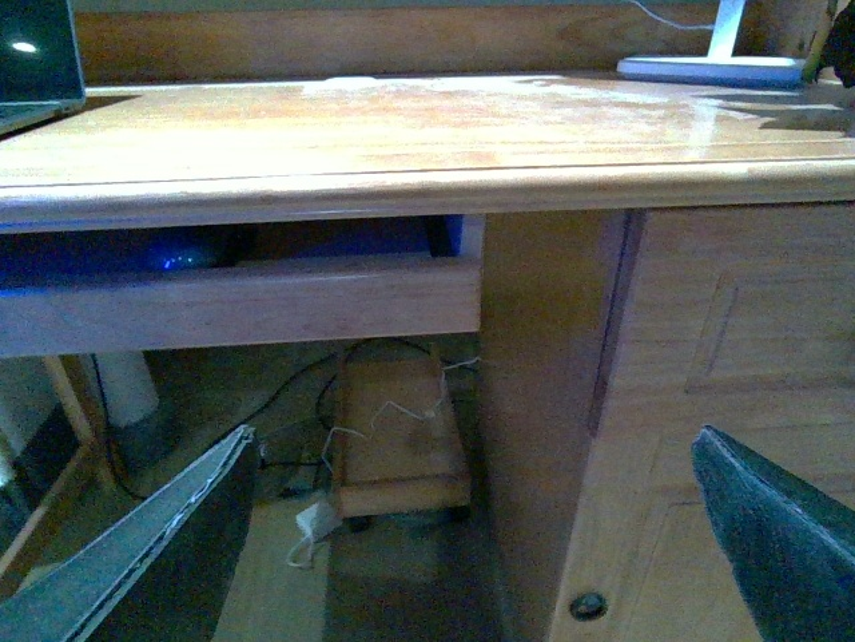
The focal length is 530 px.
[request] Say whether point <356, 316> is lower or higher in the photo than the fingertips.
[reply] higher
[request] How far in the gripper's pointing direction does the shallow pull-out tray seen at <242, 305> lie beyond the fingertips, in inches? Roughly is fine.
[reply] 8 in
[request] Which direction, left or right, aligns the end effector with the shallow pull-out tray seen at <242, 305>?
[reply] left
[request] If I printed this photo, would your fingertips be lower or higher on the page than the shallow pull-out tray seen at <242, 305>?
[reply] lower
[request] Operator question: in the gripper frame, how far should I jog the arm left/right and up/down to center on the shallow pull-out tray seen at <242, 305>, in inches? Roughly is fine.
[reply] left: 5 in, then down: 3 in
